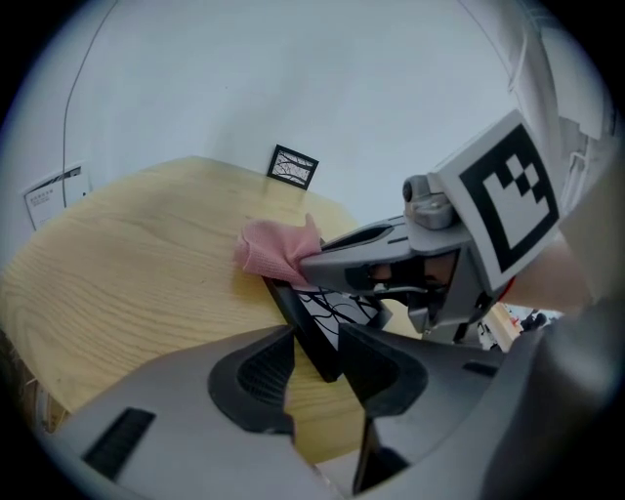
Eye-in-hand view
Pixel (278, 218) is less than 200 mm from camera, true? (yes/no)
no
Pixel (310, 151) is less than 900 mm from camera, true? (yes/no)
yes
Pixel (430, 245) is less than 54 mm from camera, true? (yes/no)
no
Pixel (397, 226) is less than 50 mm from camera, true? (yes/no)
no
Pixel (315, 233) is less than 310 mm from camera, true? (yes/no)
yes
Pixel (335, 208) is less than 930 mm from camera, true? (yes/no)
yes
